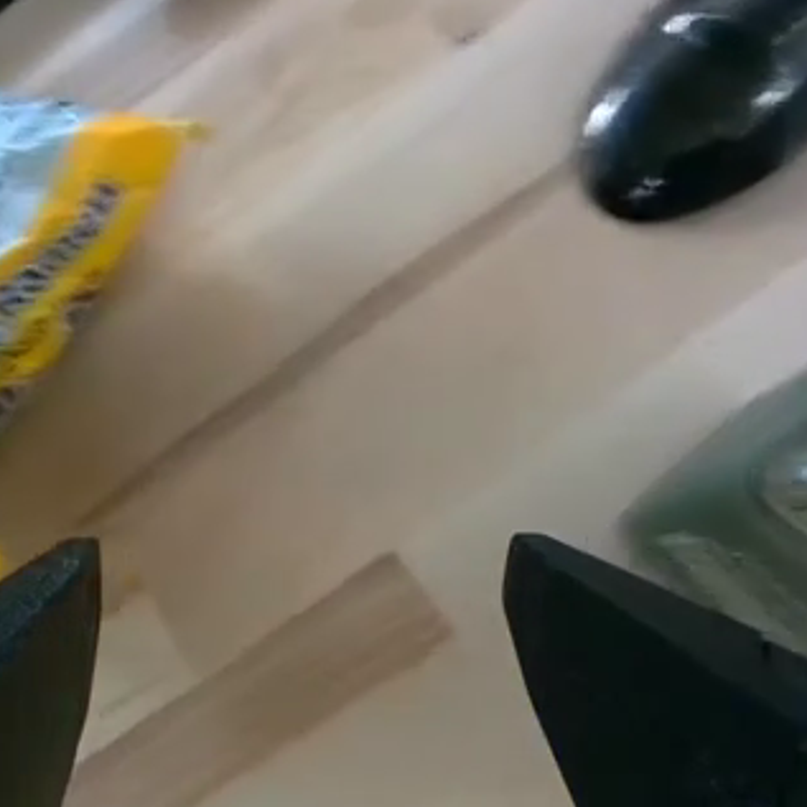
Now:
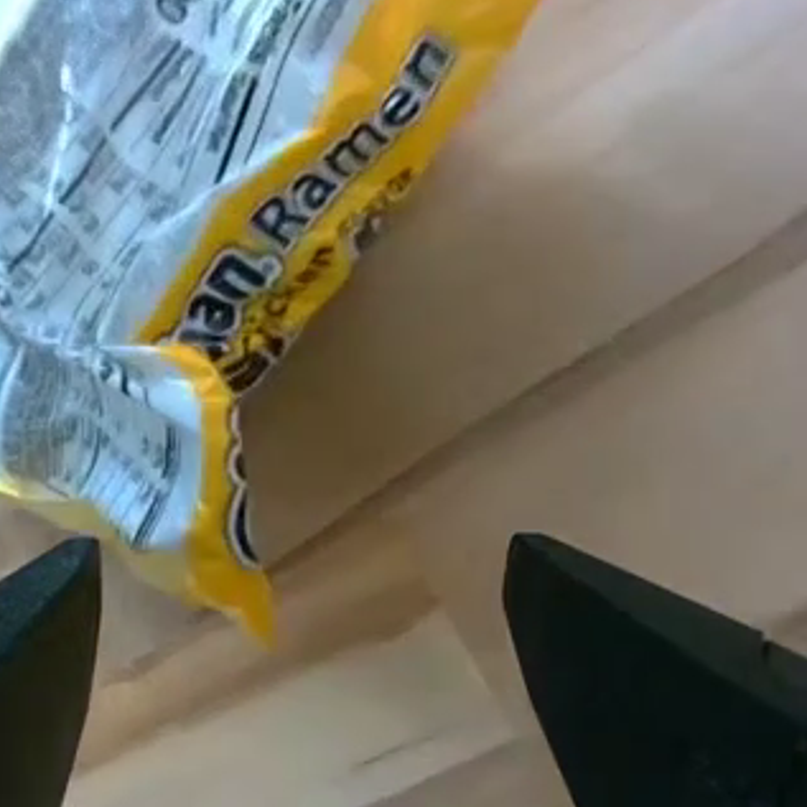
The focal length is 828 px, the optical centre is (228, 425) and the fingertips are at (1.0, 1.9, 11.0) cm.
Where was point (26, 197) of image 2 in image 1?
out of view
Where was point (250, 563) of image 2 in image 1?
out of view
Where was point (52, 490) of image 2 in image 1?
out of view
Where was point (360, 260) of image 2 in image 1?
[73, 334]
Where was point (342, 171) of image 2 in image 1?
[50, 268]
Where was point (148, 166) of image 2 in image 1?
out of view
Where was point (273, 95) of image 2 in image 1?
[0, 214]
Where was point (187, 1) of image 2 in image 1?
out of view
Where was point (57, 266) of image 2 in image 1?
out of view
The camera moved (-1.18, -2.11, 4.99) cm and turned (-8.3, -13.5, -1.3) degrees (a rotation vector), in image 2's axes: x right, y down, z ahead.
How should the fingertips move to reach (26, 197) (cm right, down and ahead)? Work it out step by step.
Same point in image 1: out of view, so can't triangulate
Depth ≈ 12.0 cm
Right of the camera = (x - centre x) * depth / focal length = (26 - 228) * 12.0 / 828 = -2.9 cm
Down from the camera = (y - centre y) * depth / focal length = (197 - 425) * 12.0 / 828 = -3.3 cm
Offset = (right, down, depth) - fingertips = (-2.9, -3.3, 12.0) - (1.0, 1.9, 11.0) = (-3.9, -5.2, 1.0) cm
Between the fingers? no
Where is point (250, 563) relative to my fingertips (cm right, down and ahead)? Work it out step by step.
Same point in image 1: out of view, so can't triangulate
Depth ≈ 11.2 cm
Right of the camera = (x - centre x) * depth / focal length = (250 - 228) * 11.2 / 828 = 0.3 cm
Down from the camera = (y - centre y) * depth / focal length = (563 - 425) * 11.2 / 828 = 1.9 cm
Offset = (right, down, depth) - fingertips = (0.3, 1.9, 11.2) - (1.0, 1.9, 11.0) = (-0.7, 0.0, 0.2) cm
Between the fingers? yes
